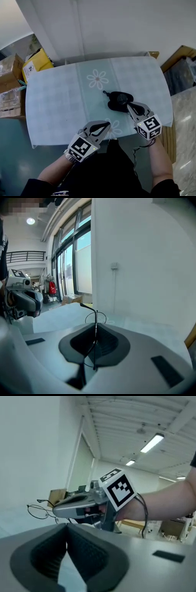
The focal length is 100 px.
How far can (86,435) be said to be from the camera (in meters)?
2.643

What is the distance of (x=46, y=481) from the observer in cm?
117.4

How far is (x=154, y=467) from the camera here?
4.721 m

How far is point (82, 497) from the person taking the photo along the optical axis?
0.262m

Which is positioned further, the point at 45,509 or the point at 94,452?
the point at 94,452

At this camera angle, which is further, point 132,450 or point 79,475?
point 132,450

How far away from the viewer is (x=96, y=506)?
0.727 ft

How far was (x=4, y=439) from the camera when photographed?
1.371ft

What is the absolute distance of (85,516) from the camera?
0.727ft

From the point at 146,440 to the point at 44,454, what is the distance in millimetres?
2910

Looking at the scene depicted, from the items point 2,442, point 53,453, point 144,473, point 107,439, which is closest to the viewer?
point 2,442

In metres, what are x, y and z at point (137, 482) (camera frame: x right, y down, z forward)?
(2.063, -0.556, 5.204)

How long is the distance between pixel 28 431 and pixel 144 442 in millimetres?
3178

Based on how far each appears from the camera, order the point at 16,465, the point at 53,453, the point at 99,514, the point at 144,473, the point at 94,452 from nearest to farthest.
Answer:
the point at 99,514, the point at 16,465, the point at 53,453, the point at 94,452, the point at 144,473

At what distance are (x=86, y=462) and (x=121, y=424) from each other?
192.6cm

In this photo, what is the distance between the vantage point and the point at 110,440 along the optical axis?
10.526ft

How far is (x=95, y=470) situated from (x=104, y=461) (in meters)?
0.642

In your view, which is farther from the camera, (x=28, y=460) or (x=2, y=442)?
(x=28, y=460)

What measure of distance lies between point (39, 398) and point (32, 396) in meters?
0.115

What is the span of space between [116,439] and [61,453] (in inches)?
91.89

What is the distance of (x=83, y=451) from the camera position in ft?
9.812

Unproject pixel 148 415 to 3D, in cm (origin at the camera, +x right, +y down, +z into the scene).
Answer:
(116.5, -152.7, 164.3)

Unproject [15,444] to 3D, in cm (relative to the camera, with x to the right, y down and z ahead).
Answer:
(-64.5, -39.1, 52.5)
